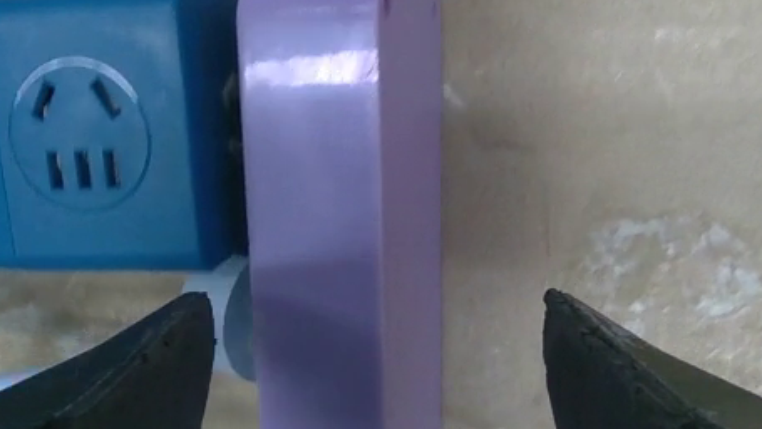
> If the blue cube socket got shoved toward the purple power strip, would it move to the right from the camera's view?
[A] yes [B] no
A
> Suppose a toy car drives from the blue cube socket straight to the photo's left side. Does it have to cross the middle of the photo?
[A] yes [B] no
B
